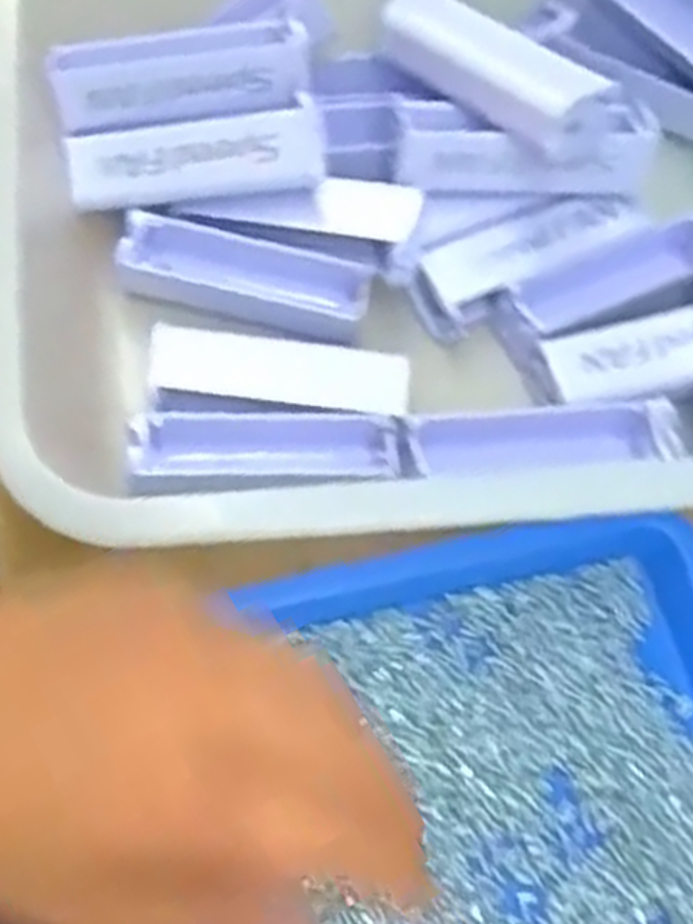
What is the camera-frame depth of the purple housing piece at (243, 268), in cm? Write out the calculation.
Opposite edges: (115, 247), (366, 311)
True span across the view ~ 10.7 cm
Apparent span = sqrt((366 - 115)**2 + (311 - 247)**2) = 259 px
Focal length ~ 1110 px
Depth = focal length * true span / apparent span = 1110 * 10.7 / 259 = 45.9 cm
